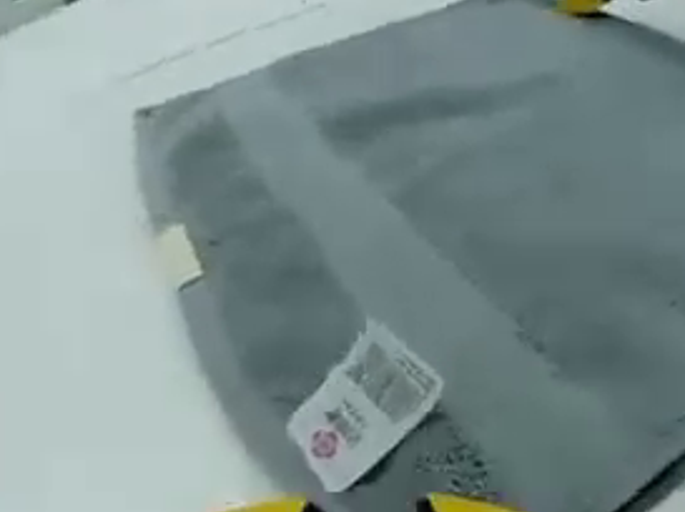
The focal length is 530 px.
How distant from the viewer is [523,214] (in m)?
0.224

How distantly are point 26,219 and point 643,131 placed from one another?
375 mm

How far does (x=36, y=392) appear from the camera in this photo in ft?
0.648

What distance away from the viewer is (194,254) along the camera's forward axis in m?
0.242

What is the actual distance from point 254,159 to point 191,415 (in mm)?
156

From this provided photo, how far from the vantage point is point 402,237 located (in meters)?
0.227

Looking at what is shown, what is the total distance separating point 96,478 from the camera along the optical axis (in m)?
0.166

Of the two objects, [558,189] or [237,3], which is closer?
[558,189]

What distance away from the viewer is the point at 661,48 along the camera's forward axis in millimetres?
332

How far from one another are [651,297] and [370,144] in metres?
0.164

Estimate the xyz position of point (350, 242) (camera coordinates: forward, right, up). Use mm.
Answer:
(229, 3, 6)

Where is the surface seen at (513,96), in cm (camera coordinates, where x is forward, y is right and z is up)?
(29.9, 10.1, 9.6)

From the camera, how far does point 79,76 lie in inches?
19.00

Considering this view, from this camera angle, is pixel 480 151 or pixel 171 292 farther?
pixel 480 151

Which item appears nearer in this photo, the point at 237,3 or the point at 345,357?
the point at 345,357

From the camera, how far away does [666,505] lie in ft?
0.410

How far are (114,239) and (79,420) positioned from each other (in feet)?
0.352
